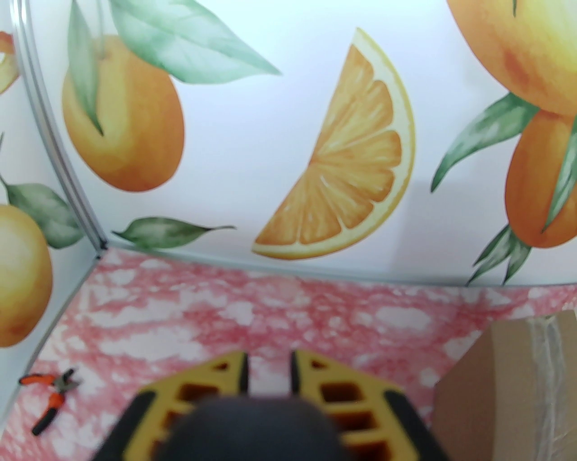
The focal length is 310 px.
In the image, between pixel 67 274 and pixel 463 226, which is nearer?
pixel 463 226

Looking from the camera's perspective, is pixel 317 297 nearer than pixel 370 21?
No

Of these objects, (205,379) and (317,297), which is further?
(317,297)

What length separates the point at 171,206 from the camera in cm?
49.0

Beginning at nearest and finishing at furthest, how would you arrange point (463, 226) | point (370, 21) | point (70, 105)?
point (370, 21) < point (463, 226) < point (70, 105)

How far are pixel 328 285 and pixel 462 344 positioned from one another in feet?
0.767

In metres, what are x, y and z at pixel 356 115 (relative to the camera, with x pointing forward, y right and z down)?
(0.316, 0.097, -0.114)

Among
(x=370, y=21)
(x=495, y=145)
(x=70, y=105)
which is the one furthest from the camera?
(x=70, y=105)

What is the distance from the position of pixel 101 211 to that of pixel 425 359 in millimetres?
647

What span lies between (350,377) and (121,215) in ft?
1.898

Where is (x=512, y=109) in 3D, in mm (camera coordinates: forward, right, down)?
(239, 284, -125)

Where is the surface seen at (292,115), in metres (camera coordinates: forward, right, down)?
(0.337, 0.026, -0.118)

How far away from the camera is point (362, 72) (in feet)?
0.925

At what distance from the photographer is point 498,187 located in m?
0.304

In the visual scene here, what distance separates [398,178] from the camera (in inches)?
13.72

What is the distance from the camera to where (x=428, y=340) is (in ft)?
1.132

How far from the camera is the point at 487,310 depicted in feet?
1.162

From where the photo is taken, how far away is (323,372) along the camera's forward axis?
0.076 meters

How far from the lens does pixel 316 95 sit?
31.4 cm

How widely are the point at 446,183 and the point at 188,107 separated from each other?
346mm

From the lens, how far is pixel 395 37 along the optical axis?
0.806ft

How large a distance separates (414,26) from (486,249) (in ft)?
1.105

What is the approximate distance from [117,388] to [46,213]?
37.7cm
